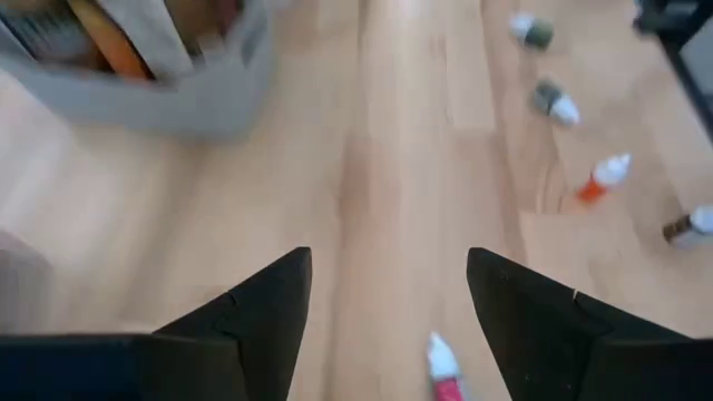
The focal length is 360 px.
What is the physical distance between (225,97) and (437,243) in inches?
7.46

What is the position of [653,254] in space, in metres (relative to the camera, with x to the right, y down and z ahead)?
(0.224, 0.039, 0.272)

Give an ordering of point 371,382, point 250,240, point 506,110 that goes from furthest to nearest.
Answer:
1. point 506,110
2. point 250,240
3. point 371,382

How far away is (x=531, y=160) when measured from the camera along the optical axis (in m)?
0.309

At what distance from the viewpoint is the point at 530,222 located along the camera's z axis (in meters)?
0.280

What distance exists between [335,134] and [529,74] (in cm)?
21.2

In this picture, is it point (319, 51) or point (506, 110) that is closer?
point (506, 110)

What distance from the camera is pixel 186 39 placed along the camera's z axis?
0.262 m

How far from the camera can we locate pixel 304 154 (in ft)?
0.984

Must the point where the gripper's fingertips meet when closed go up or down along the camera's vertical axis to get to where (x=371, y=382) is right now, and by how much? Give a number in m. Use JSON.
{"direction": "down", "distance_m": 0.090}

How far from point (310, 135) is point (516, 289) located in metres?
0.255

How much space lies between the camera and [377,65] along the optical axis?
0.357 m

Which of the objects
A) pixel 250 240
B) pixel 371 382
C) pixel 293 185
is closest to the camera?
pixel 371 382

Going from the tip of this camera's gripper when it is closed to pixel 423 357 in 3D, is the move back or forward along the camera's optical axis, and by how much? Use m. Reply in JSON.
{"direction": "forward", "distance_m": 0.119}

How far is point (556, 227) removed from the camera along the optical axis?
0.915 feet

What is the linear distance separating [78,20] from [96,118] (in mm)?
76

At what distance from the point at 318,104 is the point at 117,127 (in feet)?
0.563

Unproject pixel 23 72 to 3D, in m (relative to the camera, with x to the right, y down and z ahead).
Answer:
(-0.243, -0.095, 0.259)

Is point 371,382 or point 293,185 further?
point 293,185

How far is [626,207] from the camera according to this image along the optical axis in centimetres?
29.1

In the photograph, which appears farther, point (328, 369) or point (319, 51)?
point (319, 51)

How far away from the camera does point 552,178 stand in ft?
0.989

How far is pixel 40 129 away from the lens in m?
0.299

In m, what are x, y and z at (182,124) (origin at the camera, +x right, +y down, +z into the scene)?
(-0.140, -0.063, 0.283)

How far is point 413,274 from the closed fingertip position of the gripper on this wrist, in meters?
0.151

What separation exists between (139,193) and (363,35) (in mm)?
264

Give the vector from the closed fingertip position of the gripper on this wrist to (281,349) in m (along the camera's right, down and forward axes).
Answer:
(-0.027, 0.013, -0.030)
